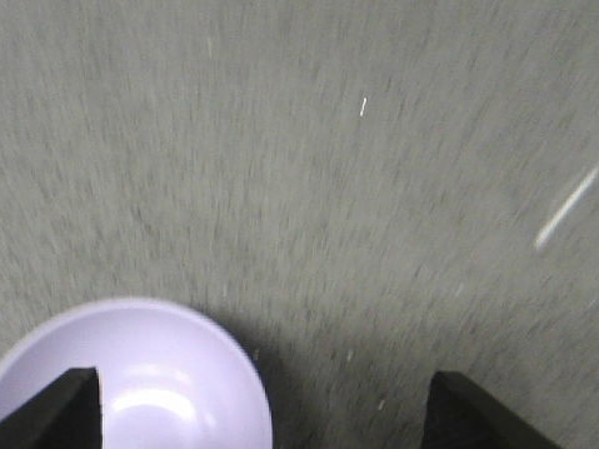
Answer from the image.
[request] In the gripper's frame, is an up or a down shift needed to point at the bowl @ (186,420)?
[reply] Down
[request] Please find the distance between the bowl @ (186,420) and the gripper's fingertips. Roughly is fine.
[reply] Approximately 0.20 m
